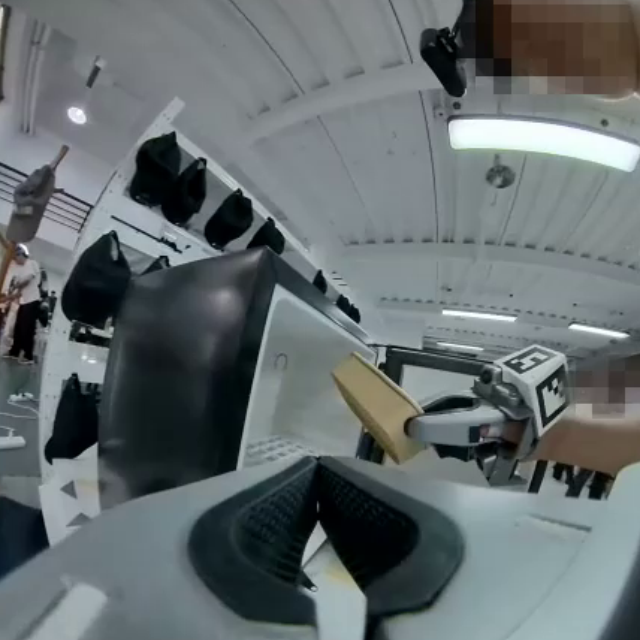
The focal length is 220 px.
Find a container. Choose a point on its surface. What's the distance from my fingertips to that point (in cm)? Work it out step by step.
Where the fingertips would meet: pixel (331, 450), depth ≈ 11.0 cm
Container: pixel (376, 407), depth ≈ 25.4 cm
Ahead = object depth − fingertip depth = 25.4 − 11.0 = 14.4 cm
Right of the fingertips ≈ 6.2 cm
Down from the fingertips ≈ 1.7 cm
Straight-line distance = √(ahead² + right² + down²) = √(14.4² + 6.2² + 1.7²) = 15.8 cm
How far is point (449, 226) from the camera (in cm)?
208.4
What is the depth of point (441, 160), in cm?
134.3
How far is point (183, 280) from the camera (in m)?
0.205
